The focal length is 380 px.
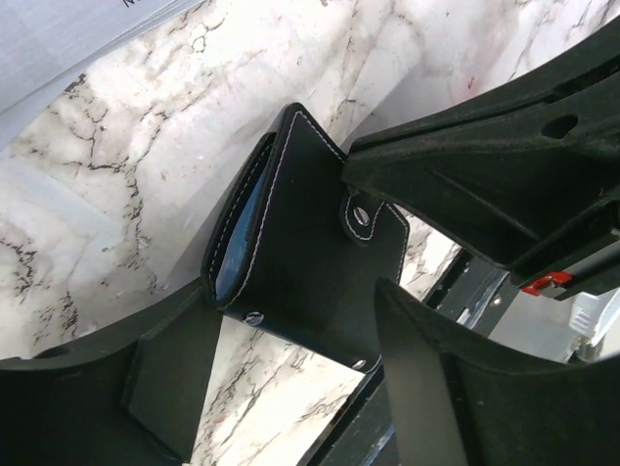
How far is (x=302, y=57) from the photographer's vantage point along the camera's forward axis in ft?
0.461

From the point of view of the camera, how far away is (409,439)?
0.315ft

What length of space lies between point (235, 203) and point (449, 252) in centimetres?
17.9

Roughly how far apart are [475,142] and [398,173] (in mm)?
32

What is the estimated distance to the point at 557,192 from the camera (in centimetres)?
12.9

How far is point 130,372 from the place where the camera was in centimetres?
7.5

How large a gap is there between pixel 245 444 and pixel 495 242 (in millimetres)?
162

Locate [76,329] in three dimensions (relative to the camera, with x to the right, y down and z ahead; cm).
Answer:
(-7.7, 3.2, 12.5)

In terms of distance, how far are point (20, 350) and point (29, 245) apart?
0.035 metres

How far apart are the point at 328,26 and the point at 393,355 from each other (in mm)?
118

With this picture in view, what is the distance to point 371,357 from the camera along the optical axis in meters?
0.185

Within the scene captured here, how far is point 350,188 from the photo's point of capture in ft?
0.537

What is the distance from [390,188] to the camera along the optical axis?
156 millimetres

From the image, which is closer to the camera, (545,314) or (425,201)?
(425,201)

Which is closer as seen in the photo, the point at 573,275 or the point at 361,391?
the point at 573,275

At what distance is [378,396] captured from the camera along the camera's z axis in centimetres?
28.5

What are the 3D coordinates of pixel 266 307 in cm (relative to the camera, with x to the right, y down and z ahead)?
(-1.6, 2.8, 14.1)

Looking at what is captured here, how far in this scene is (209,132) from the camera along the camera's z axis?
12.9 centimetres

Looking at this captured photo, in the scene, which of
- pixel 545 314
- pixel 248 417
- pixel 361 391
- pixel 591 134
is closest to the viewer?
pixel 591 134

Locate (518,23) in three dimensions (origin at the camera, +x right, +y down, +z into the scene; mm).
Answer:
(120, -121, 219)

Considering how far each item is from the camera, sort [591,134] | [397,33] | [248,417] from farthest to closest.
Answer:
[248,417]
[397,33]
[591,134]
